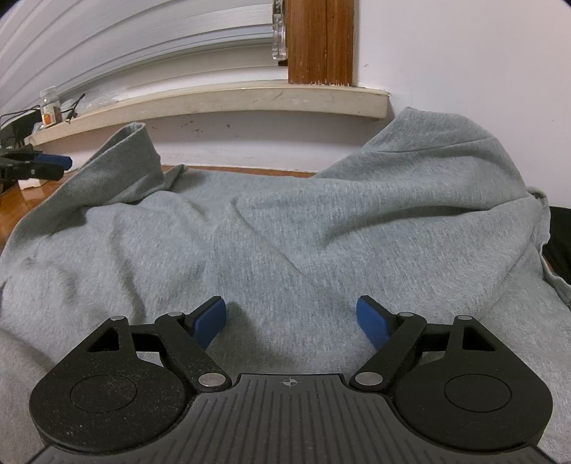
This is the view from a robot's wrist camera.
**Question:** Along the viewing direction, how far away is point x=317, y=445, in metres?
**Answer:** That's 0.038 metres.

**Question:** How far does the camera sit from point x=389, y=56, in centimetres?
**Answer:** Roughly 21.9 centimetres.

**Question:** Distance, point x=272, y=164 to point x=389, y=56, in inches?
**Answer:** Just about 7.5 inches.

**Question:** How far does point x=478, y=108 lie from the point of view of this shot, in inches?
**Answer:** Close to 9.0 inches.

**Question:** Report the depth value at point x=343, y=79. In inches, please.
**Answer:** Roughly 9.5 inches from the viewpoint.

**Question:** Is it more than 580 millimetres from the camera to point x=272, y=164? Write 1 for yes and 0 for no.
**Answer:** 0

